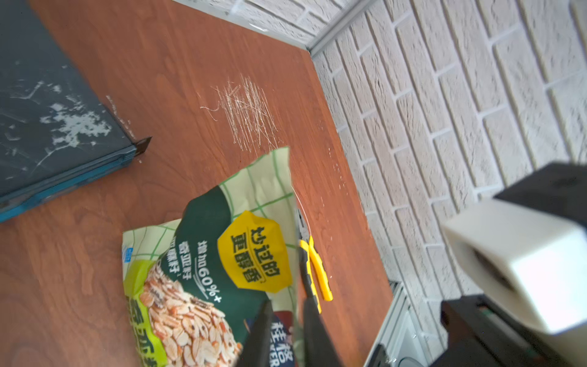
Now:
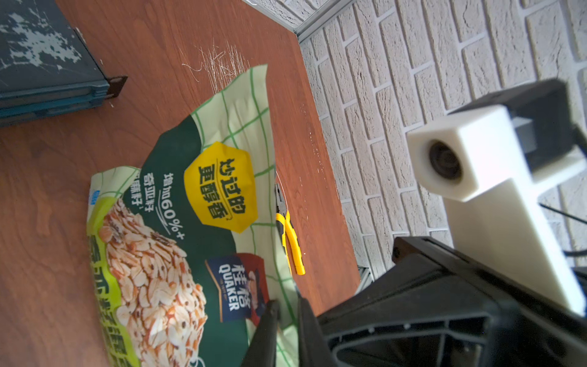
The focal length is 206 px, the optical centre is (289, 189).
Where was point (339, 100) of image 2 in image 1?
[357, 110]
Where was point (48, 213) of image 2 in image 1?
[91, 274]
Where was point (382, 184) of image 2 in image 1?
[410, 194]
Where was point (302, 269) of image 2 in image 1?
[329, 294]
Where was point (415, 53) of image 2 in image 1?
[437, 55]
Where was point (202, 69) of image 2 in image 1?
[219, 108]
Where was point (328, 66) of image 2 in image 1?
[343, 77]
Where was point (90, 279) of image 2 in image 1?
[130, 333]
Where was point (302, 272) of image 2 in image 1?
[329, 298]
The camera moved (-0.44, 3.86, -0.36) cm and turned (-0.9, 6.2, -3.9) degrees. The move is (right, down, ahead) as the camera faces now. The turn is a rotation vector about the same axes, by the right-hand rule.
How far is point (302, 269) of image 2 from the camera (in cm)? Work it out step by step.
In image 1: (329, 294)
Lens distortion: small, but non-square pixels can throw off triangulation
Depth by eye ≈ 42.0 cm
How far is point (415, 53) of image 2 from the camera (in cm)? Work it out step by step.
In image 1: (437, 55)
Lens distortion: small, but non-square pixels can throw off triangulation
Depth by eye ≈ 49.7 cm
